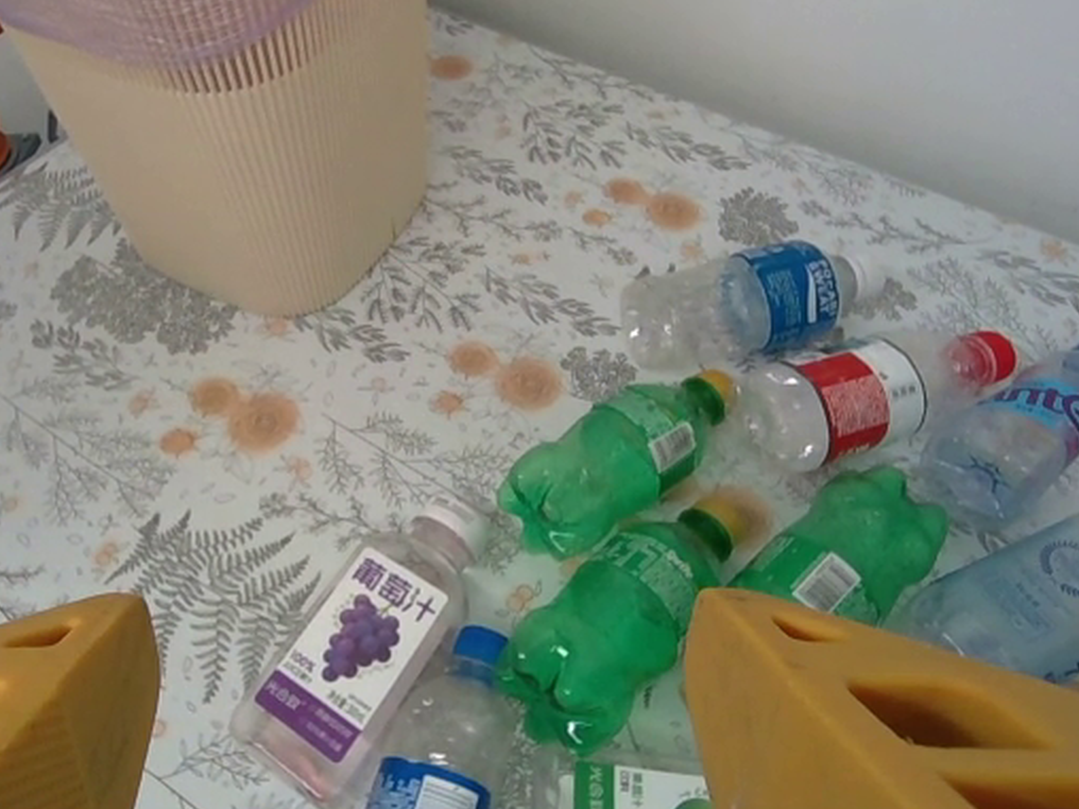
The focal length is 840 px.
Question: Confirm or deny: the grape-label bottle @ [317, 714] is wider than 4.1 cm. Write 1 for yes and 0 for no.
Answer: 1

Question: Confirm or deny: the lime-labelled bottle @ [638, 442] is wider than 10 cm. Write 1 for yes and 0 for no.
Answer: 0

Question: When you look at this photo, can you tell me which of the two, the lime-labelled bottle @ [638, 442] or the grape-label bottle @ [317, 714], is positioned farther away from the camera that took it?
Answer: the lime-labelled bottle

